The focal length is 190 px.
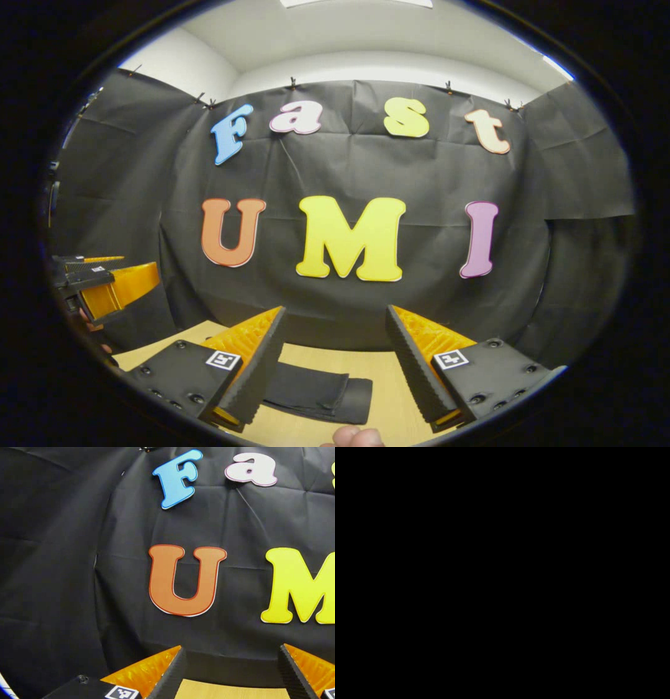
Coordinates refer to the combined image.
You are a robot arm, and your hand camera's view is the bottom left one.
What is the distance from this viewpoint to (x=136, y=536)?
0.730 m

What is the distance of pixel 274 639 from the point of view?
44.6 centimetres

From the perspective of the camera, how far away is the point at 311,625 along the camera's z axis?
402 mm

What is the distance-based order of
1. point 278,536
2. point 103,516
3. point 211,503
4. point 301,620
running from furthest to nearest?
point 103,516, point 211,503, point 278,536, point 301,620

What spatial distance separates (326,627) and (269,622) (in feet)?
0.616

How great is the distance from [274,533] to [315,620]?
33.5 centimetres

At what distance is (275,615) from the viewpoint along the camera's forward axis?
1.482ft

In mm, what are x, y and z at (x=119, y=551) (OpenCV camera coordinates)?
(-198, -96, 739)

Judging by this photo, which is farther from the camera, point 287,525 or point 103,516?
point 103,516

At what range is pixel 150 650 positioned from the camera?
0.628 metres

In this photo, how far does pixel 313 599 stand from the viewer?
40.7cm

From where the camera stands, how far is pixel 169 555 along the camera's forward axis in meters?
0.639

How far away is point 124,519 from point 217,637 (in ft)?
2.045

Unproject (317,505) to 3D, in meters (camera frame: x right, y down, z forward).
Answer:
(0.475, -0.271, 0.435)

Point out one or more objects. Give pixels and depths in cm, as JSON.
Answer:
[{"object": "black cloth wall", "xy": [273, 534], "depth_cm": 49.2}]

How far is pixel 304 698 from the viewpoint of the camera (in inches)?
2.11

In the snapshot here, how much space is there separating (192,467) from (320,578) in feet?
2.345

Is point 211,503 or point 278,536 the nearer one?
point 278,536
